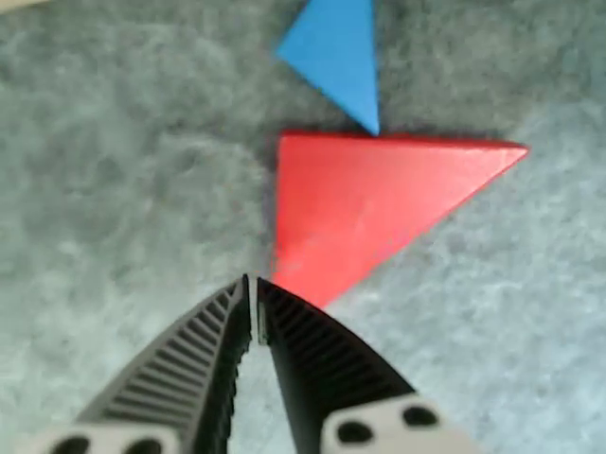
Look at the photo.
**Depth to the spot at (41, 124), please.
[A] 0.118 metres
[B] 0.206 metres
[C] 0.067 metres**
[A] 0.118 metres

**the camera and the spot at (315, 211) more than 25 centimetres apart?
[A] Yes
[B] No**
[B] No

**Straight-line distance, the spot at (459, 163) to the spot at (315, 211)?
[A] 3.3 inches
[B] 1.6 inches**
[B] 1.6 inches

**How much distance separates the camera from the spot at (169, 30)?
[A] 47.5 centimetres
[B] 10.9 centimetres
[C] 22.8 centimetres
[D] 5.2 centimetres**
[B] 10.9 centimetres

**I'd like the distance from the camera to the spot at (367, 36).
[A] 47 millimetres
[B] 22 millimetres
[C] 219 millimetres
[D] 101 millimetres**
[D] 101 millimetres

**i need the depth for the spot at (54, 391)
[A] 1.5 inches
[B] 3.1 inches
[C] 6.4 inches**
[C] 6.4 inches

